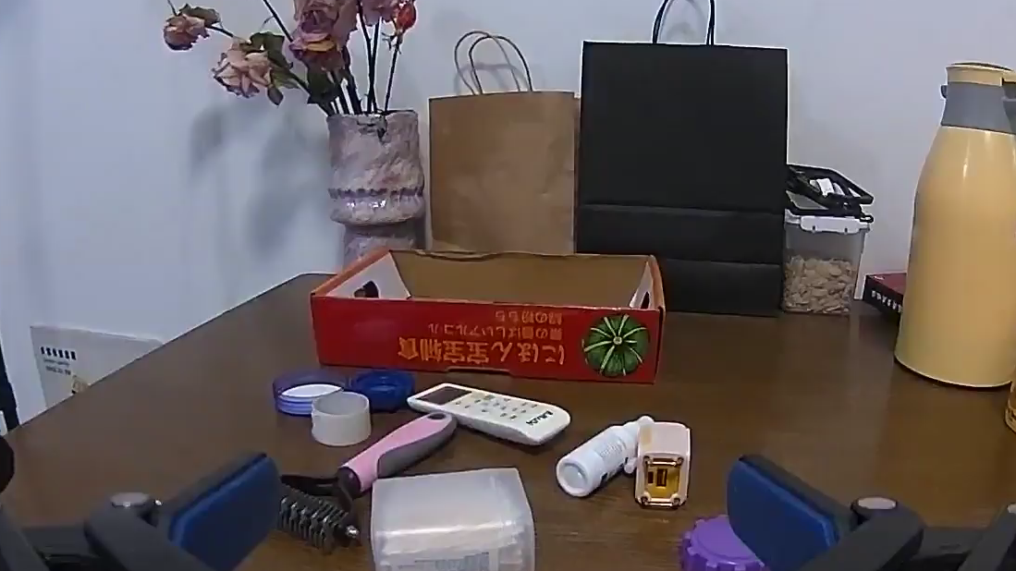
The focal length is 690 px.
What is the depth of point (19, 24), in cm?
106.8
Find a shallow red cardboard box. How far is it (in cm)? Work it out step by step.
Pixel: (423, 311)
Opposite edges: (311, 309), (663, 319)
Size in pixels = √((663 - 311)² + (319 - 309)²) = 352 px
True size ≈ 32.1 cm
Depth = focal length · true size / size in pixels = 690 · 32.1 / 352 = 62.9 cm
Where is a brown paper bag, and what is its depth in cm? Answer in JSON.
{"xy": [501, 186], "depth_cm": 88.0}
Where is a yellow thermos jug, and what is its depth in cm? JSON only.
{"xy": [978, 202], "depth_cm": 51.7}
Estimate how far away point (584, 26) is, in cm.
86.6
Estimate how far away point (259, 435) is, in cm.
50.0
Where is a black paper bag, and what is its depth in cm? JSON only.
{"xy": [680, 157], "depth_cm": 78.0}
